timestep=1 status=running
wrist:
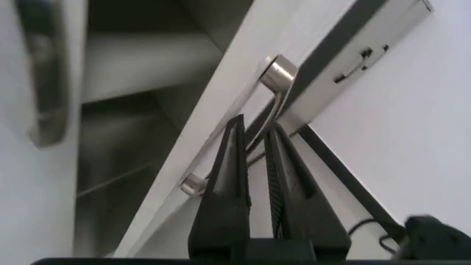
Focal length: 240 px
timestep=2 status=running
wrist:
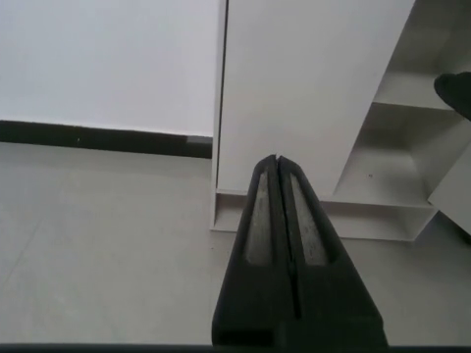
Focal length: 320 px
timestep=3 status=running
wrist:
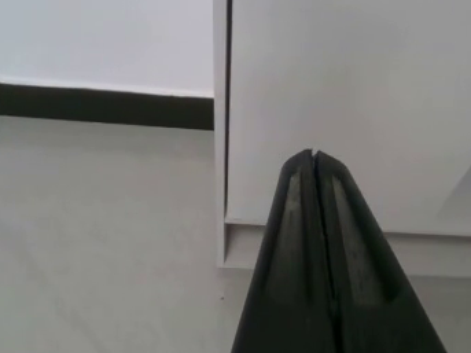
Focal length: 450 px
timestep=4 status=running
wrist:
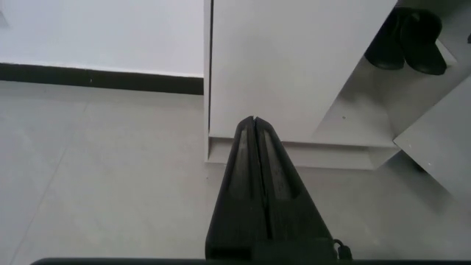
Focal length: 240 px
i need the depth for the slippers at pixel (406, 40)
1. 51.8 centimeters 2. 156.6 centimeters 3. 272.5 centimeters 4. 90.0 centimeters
1
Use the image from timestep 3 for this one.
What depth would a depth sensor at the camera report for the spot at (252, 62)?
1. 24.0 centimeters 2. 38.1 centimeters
2
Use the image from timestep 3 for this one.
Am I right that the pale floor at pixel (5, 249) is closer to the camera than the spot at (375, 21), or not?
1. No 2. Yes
1
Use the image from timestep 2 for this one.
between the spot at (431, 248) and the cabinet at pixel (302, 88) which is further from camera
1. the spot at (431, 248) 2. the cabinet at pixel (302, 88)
1
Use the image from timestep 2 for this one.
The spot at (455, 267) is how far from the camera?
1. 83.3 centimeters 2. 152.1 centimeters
1
